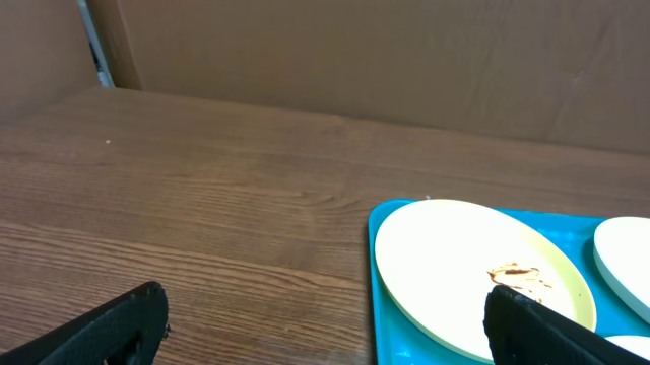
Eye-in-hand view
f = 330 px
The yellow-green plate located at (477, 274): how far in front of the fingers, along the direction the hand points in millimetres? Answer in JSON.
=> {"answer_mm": 172}
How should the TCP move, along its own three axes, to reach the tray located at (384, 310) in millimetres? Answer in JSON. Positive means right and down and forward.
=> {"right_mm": 49, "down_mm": 145, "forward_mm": 130}
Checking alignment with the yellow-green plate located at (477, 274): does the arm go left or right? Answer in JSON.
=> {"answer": "right"}
